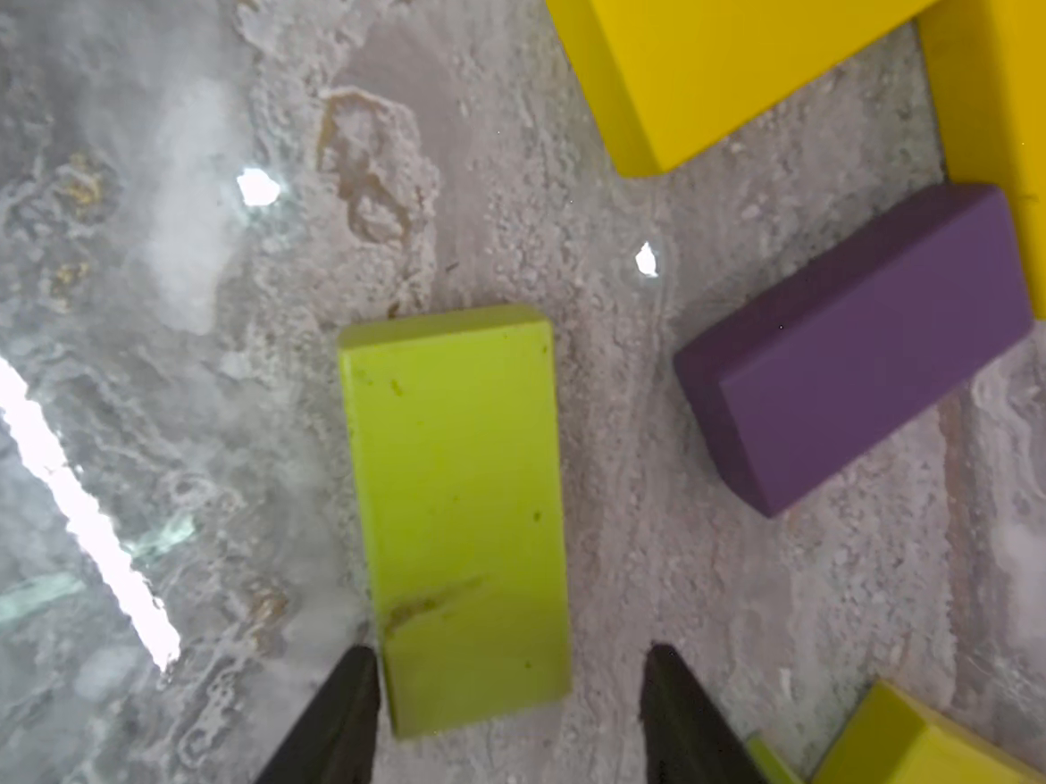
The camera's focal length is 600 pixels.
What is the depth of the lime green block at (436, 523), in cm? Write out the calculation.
Actual size ≈ 2.9 cm
Edges: (362, 534), (562, 507)
Apparent size = √((562 - 362)² + (534 - 507)²) = 202 px
Depth = focal length · actual size / apparent size = 600 · 2.9 / 202 = 8.6 cm
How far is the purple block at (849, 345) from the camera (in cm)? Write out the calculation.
Actual size ≈ 6.3 cm
Edges: (707, 447), (1014, 228)
Apparent size = √((1014 - 707)² + (447 - 228)²) = 377 px
Depth = focal length · actual size / apparent size = 600 · 6.3 / 377 = 10.0 cm
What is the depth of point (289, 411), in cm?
9.5
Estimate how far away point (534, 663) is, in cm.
9.6
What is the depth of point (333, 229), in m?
0.09
